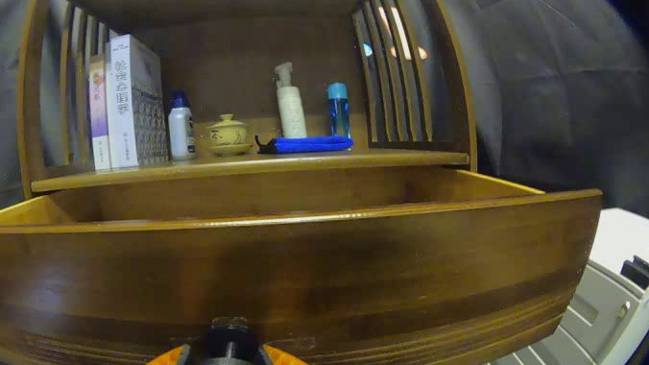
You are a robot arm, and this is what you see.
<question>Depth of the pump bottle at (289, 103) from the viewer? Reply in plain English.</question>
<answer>Measured from the camera, the pump bottle at (289, 103) is 566 mm away.</answer>
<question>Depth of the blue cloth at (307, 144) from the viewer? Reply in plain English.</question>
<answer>Measured from the camera, the blue cloth at (307, 144) is 494 mm away.</answer>
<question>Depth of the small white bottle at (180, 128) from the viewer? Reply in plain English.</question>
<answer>Measured from the camera, the small white bottle at (180, 128) is 477 mm away.</answer>
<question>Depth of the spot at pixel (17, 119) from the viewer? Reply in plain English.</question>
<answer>Measured from the camera, the spot at pixel (17, 119) is 231 mm away.</answer>
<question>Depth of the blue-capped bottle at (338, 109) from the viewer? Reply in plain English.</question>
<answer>Measured from the camera, the blue-capped bottle at (338, 109) is 579 mm away.</answer>
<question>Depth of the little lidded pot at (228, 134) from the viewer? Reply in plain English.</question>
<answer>Measured from the camera, the little lidded pot at (228, 134) is 510 mm away.</answer>
